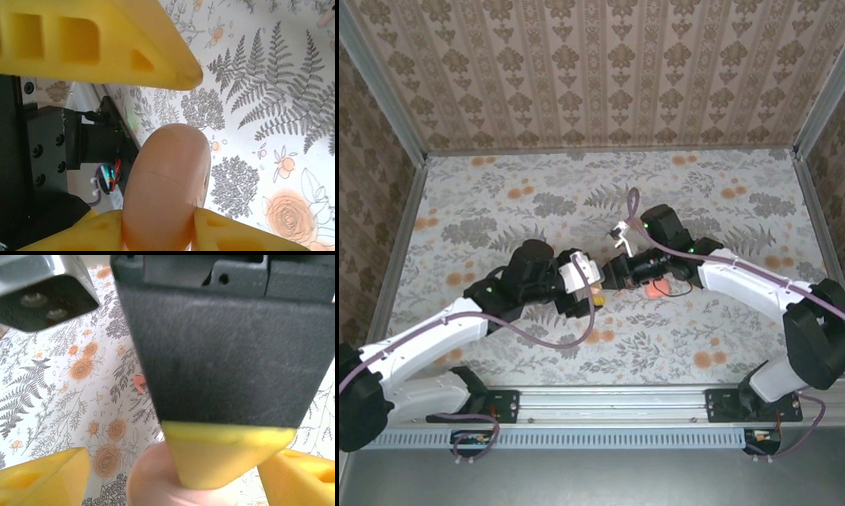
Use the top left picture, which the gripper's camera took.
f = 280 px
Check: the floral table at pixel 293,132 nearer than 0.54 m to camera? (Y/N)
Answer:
Y.
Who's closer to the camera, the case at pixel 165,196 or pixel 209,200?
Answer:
The case at pixel 165,196.
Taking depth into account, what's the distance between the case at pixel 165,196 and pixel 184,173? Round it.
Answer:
0.01 m.
